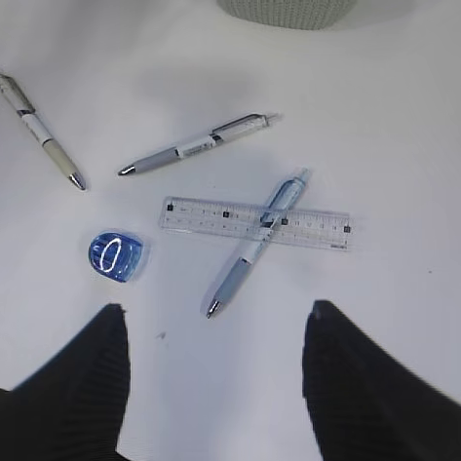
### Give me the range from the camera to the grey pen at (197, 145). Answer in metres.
0.41 metres

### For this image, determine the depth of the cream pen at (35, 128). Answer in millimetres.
428 millimetres

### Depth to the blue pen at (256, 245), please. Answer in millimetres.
393 millimetres

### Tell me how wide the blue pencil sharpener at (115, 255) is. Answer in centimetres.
4 centimetres

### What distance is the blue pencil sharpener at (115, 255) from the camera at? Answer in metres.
0.39 metres

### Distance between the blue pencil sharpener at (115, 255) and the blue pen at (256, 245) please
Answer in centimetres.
12 centimetres

